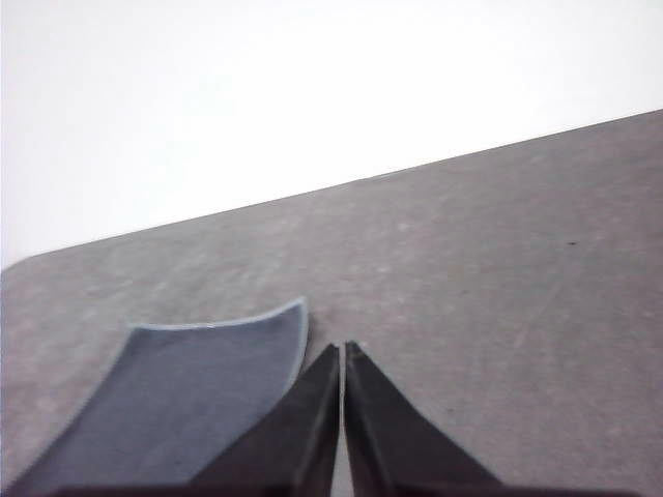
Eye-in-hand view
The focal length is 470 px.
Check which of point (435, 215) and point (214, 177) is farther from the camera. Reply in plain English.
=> From the camera's viewpoint, the farther of point (435, 215) and point (214, 177) is point (214, 177).
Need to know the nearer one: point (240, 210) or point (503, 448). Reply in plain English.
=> Checking point (240, 210) against point (503, 448), the one with less depth is point (503, 448).
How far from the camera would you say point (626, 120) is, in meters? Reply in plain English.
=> The picture puts point (626, 120) at a depth of 0.641 m.
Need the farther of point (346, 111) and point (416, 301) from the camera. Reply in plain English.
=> Looking at point (346, 111) and point (416, 301), the one further back is point (346, 111).
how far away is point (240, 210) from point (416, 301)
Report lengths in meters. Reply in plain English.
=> Measured in 3D, the distance from point (416, 301) to point (240, 210) is 0.466 m.
